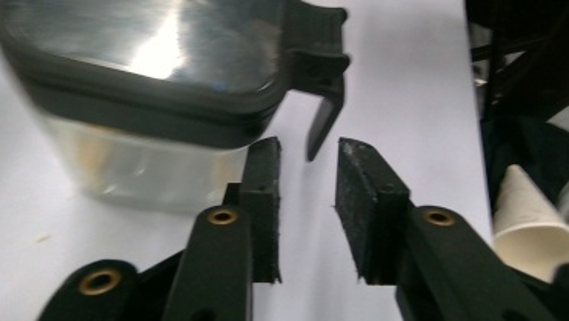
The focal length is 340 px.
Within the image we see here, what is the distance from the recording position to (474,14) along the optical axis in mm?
1228

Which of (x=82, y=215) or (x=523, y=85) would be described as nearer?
(x=82, y=215)

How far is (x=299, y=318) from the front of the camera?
147mm

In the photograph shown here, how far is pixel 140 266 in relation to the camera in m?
0.138

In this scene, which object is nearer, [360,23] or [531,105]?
[360,23]

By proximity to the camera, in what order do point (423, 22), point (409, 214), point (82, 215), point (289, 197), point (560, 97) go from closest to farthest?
point (409, 214) → point (82, 215) → point (289, 197) → point (423, 22) → point (560, 97)

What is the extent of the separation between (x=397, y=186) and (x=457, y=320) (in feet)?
0.108

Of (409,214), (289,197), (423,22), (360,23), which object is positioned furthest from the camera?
(423,22)

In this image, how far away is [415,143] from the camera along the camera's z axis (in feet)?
0.713

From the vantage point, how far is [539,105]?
1.324ft

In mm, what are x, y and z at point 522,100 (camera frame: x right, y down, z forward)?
(289, -73, 411)

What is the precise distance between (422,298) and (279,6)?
0.304ft

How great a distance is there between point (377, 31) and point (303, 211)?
163 mm

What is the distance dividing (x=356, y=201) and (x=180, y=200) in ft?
0.303

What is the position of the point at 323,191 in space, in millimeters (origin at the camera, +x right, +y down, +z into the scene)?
(21, 17, 181)

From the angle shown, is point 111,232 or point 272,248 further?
point 111,232

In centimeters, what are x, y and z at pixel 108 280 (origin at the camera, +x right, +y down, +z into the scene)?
(-3.3, 2.2, 6.0)

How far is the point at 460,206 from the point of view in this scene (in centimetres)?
20.5

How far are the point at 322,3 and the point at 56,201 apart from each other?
21.8cm

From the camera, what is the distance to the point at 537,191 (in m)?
0.226

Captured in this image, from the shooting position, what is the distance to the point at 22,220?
132 millimetres

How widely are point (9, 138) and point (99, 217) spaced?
5.5 cm

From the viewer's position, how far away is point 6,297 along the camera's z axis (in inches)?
4.71
